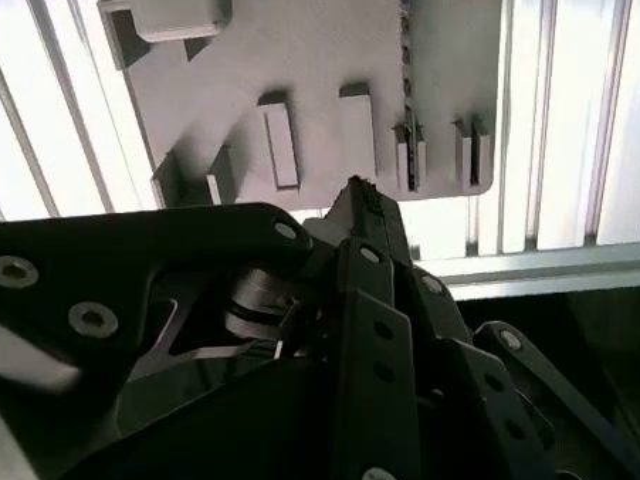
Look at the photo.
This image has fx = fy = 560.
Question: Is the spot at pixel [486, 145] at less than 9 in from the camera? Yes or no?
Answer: no

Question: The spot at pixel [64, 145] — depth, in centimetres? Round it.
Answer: 36 cm

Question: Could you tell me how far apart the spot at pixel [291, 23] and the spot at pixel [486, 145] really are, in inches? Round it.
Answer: 5 in

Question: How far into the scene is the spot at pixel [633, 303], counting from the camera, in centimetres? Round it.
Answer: 134 cm

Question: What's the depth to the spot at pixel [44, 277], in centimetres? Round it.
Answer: 8 cm

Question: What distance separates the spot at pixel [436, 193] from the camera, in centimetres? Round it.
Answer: 35 cm

